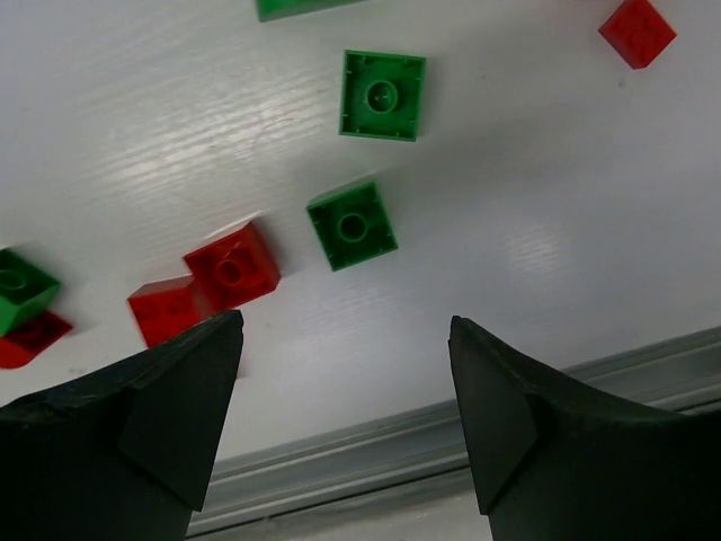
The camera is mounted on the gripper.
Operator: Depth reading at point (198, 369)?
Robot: About 114 millimeters.
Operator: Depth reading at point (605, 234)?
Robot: About 215 millimeters.
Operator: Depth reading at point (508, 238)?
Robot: About 217 millimeters.
